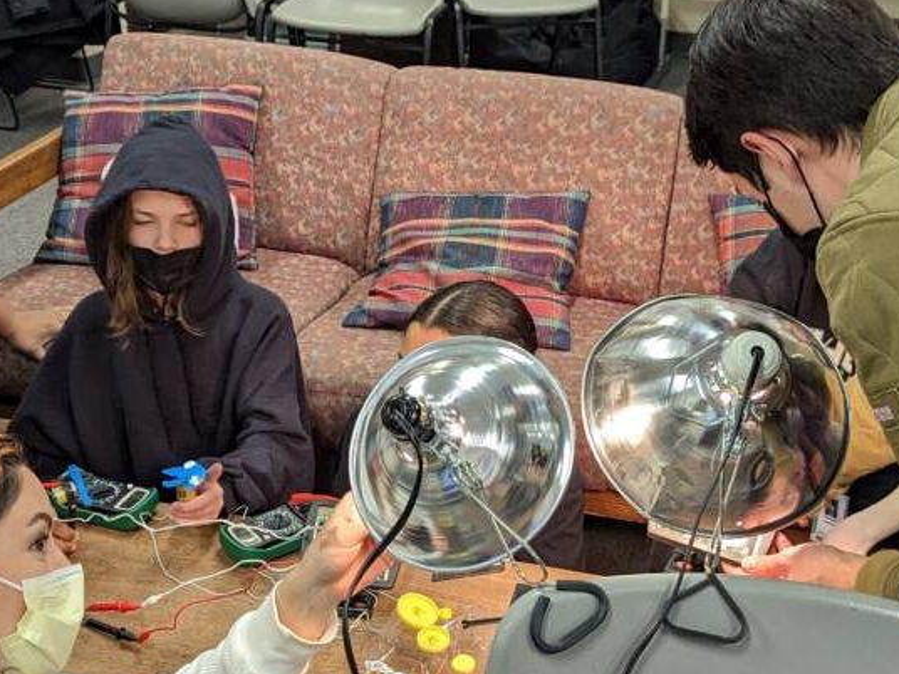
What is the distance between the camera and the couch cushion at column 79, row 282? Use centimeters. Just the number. 310.0
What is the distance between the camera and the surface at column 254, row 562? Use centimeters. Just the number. 216.2
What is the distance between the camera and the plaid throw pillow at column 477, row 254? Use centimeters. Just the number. 306.8
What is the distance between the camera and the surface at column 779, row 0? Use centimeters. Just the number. 181.5
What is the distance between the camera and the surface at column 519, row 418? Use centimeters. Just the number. 168.9
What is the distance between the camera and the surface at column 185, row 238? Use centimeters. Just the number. 249.3
